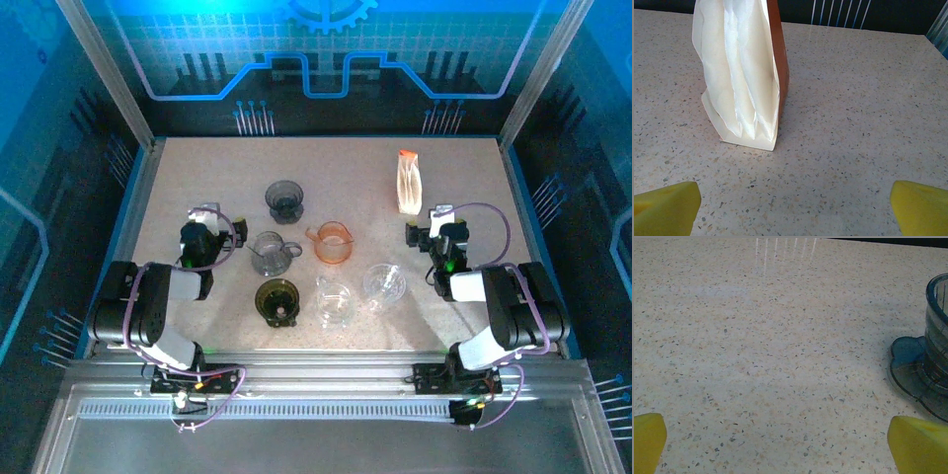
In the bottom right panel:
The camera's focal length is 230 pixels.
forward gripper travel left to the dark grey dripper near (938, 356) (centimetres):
7.5
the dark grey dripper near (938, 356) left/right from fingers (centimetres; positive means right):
+11.8
